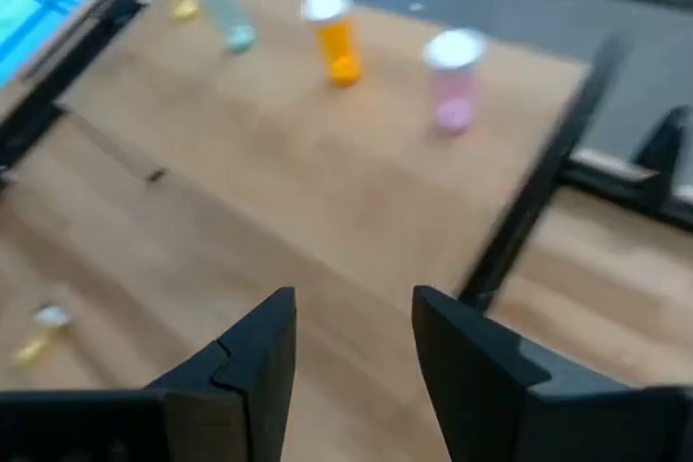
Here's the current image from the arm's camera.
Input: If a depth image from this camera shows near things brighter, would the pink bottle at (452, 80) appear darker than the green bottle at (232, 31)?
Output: no
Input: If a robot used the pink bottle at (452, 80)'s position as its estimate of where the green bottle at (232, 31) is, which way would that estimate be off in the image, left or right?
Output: right
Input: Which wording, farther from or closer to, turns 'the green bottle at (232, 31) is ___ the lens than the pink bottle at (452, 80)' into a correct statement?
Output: farther from
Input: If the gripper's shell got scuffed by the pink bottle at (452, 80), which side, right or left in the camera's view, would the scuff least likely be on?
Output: left
